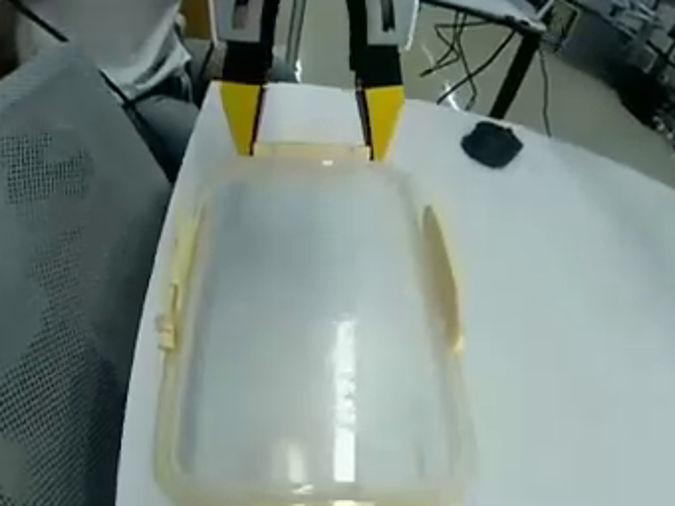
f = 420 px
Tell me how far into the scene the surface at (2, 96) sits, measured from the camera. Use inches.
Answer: About 7.6 inches.
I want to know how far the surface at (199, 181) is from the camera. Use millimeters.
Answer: About 367 millimeters.
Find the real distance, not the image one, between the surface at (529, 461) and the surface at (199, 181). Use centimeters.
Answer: About 36.0 centimeters.
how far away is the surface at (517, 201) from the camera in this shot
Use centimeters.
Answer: About 44.7 centimeters.
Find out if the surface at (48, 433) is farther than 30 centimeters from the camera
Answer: No.
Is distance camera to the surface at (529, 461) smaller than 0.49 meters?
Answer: Yes.
